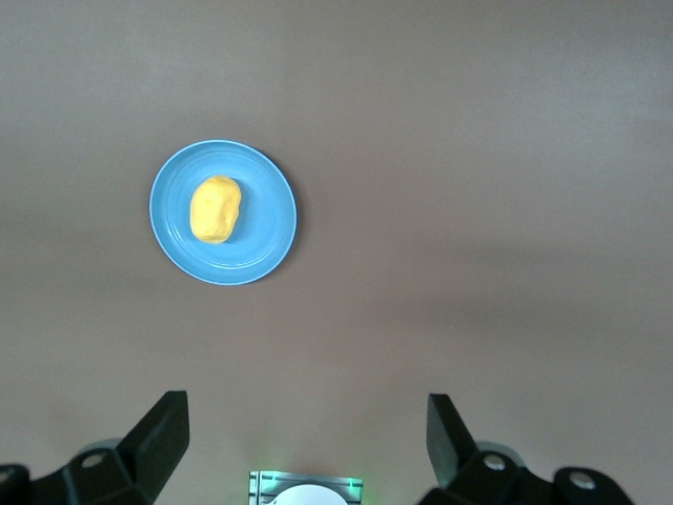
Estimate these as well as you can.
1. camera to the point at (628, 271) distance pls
59.2 cm
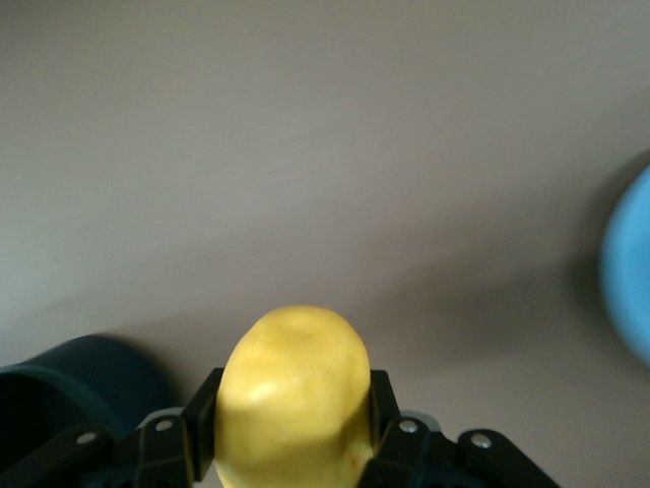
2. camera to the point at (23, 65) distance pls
37.3 cm
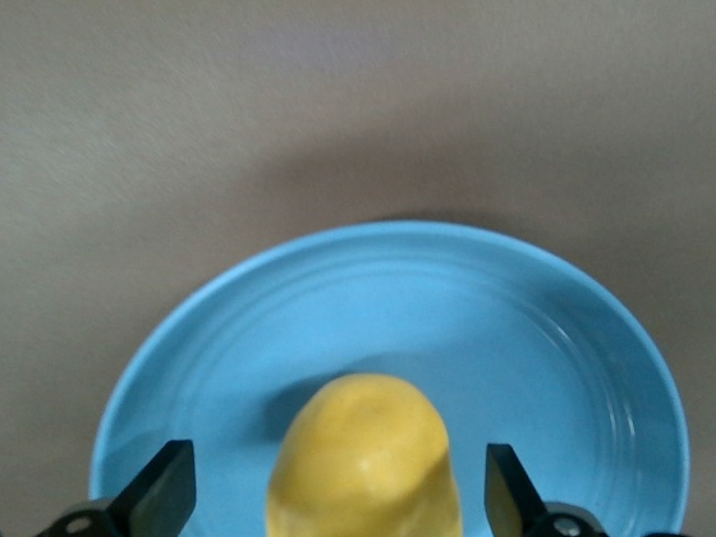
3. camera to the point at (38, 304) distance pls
17.4 cm
